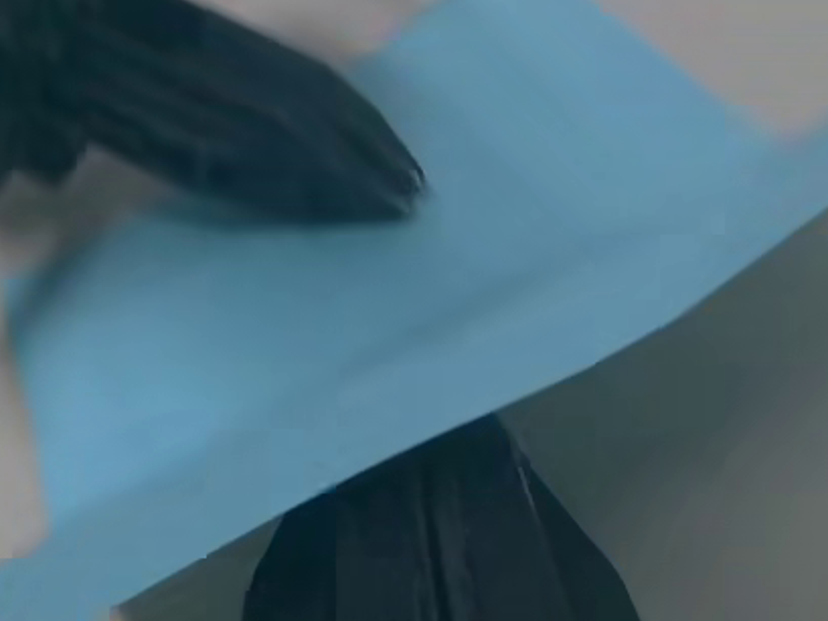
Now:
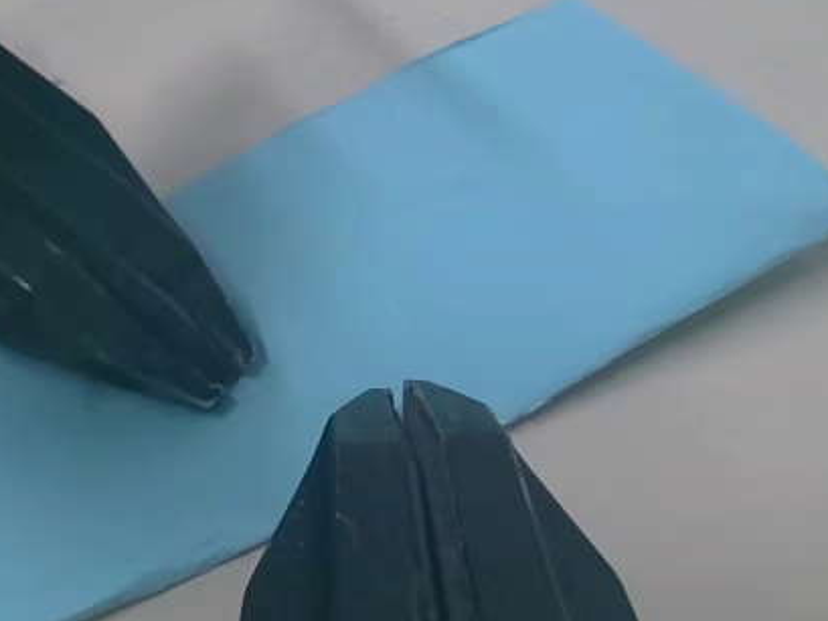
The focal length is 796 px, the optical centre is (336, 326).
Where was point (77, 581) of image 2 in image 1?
[255, 394]
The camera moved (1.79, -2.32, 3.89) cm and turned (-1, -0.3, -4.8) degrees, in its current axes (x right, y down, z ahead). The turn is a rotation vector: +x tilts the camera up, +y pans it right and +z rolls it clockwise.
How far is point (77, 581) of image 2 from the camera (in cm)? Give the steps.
Same point in image 1: (255, 394)
Lens distortion: small
Corrected for the turn = (255, 394) rotated by (1, 0.3, 4.8) degrees = (254, 373)
Parallax in y = 373 - 581 = -208 px
Pixels from centre = 373 - 326 = 47 px
Depth = (focal length * move down - pixels from centre * move ahead) / parallax = (796 * (-2.32) - 47 * 3.89) / (-208) = (-1846.72 - 182.83) / (-208) = -2029.55 / (-208) = 9.8 cm
